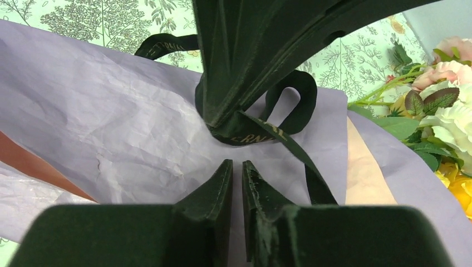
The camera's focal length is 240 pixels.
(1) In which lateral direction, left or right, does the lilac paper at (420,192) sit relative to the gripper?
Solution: It's right for the lilac paper at (420,192).
